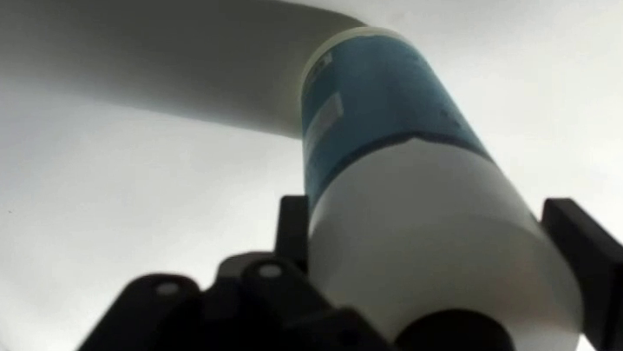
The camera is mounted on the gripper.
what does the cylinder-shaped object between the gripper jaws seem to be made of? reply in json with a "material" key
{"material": "plastic"}
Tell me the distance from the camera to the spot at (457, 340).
12.6 cm
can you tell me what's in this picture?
a blue and white cylindrical container sits between the black jaws of a gripper, over a plain white surface with a shadow stretching behind it.
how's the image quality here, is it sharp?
not very, it's soft and blurry, especially close to the camera.
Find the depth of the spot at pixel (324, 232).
14.5 cm
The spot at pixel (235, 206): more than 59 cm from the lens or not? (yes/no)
no
